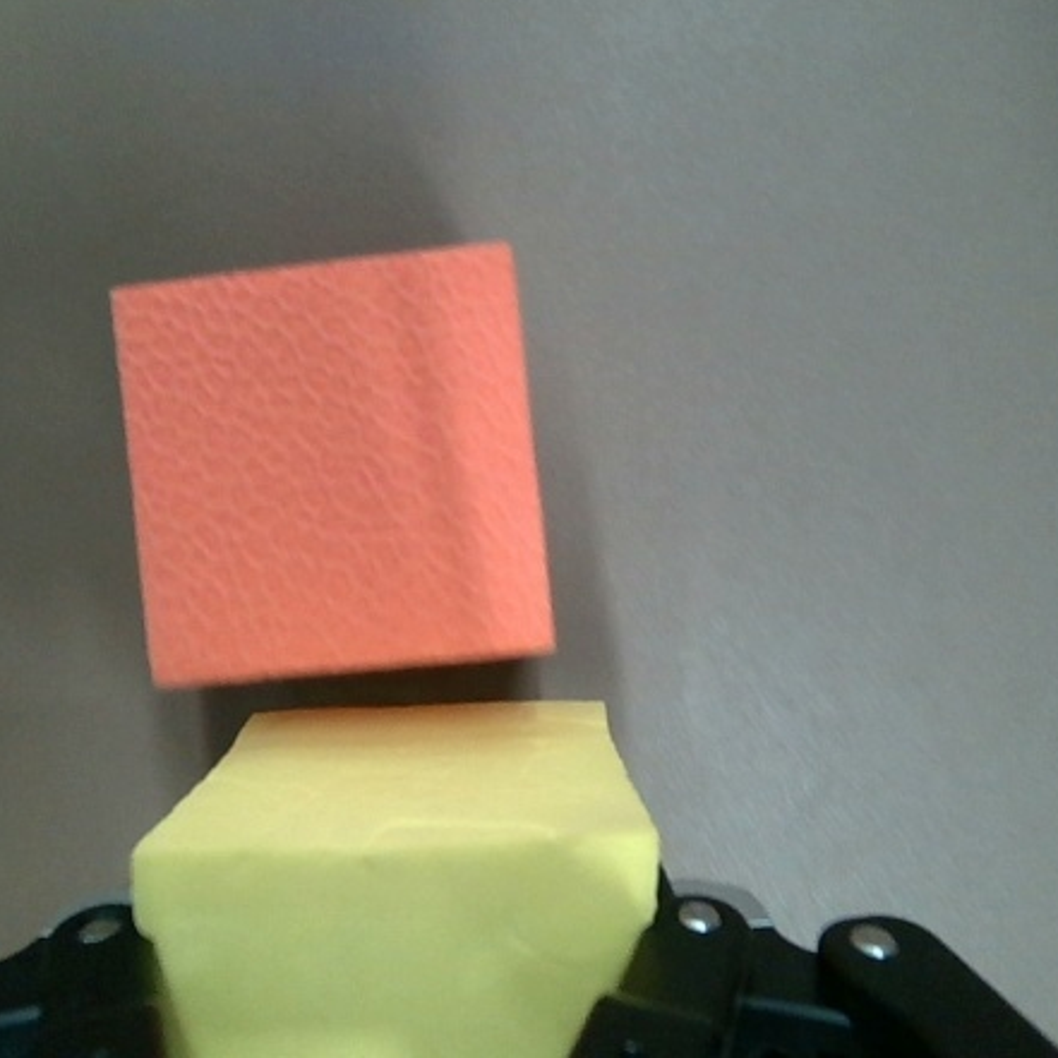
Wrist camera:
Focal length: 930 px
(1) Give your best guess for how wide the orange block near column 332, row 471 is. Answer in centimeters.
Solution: 5.8
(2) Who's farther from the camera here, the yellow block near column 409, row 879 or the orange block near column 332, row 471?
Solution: orange block
